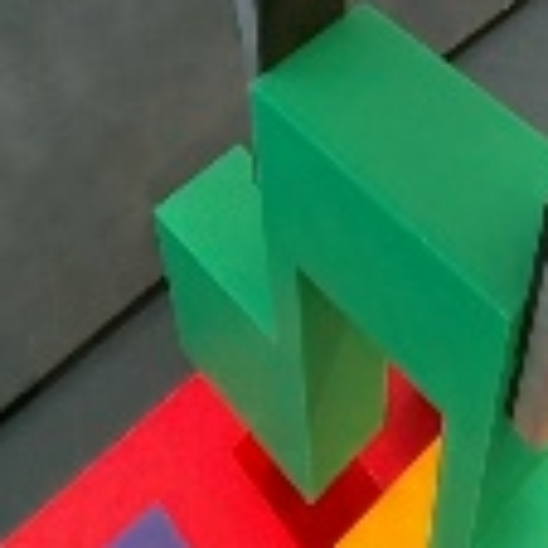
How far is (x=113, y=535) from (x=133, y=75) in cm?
19.7

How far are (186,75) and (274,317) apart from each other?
0.250m

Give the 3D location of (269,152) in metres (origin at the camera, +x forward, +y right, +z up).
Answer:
(0.158, -0.001, 0.018)

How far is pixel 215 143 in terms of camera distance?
423 mm

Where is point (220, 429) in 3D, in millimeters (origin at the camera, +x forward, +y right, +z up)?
(294, -20, -45)

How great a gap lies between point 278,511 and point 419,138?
20.7 centimetres

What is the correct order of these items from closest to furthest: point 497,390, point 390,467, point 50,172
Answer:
point 497,390 → point 390,467 → point 50,172

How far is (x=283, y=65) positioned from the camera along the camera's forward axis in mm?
156

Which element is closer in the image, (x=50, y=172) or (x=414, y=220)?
(x=414, y=220)

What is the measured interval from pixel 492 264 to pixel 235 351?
0.108 metres

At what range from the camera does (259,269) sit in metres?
0.210

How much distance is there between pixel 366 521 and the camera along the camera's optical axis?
0.233m

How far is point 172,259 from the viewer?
229mm

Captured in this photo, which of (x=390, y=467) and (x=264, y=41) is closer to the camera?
(x=264, y=41)

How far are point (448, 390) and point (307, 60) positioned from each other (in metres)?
0.057

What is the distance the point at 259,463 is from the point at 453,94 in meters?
0.185

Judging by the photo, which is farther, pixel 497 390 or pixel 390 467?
pixel 390 467

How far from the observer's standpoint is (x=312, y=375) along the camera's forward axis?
0.624ft

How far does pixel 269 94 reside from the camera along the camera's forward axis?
15.2 centimetres

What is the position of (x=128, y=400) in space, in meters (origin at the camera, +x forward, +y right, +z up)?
(0.378, -0.070, -0.047)

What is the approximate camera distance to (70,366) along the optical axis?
0.394 meters

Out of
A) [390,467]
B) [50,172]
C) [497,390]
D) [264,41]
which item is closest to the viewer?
[497,390]

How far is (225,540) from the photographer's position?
26.8 centimetres
